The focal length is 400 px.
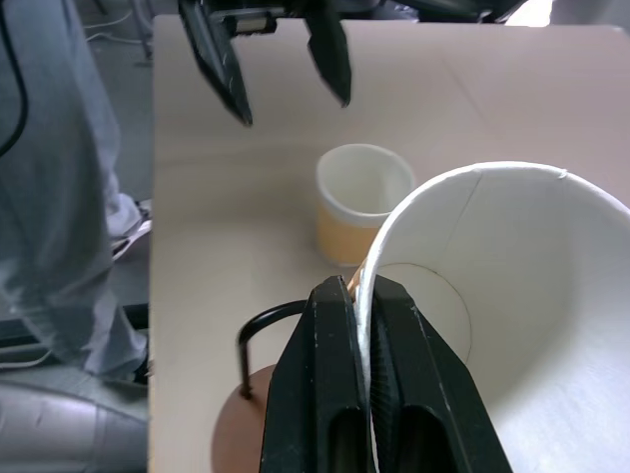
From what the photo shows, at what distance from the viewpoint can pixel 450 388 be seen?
0.062 metres

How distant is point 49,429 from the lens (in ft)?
1.272

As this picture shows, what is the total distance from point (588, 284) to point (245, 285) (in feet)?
0.901

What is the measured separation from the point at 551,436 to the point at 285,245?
0.915 ft

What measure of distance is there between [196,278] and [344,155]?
16.4 centimetres

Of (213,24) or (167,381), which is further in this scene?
(167,381)

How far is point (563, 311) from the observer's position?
0.116 meters

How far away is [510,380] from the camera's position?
129 millimetres

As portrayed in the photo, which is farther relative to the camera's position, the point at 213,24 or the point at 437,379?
the point at 213,24

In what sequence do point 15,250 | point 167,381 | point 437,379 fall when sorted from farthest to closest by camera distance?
point 15,250
point 167,381
point 437,379

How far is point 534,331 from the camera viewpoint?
4.92 inches

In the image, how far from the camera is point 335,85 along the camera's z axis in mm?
219

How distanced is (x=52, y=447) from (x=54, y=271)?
33.2 cm

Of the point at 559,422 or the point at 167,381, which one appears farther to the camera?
the point at 167,381

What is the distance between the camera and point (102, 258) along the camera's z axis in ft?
2.340

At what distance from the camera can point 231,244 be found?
36.5 centimetres

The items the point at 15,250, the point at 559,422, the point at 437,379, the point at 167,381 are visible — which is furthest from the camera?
the point at 15,250

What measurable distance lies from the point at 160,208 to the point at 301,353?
0.346 metres

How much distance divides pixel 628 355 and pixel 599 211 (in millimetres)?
43

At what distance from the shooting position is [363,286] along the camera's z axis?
0.254 feet

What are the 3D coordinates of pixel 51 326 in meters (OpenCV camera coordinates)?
(-0.478, 0.163, 0.705)

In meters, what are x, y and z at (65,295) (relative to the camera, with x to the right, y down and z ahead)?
(-0.434, 0.102, 0.678)

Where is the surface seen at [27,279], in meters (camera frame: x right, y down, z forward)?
(-0.453, 0.068, 0.613)
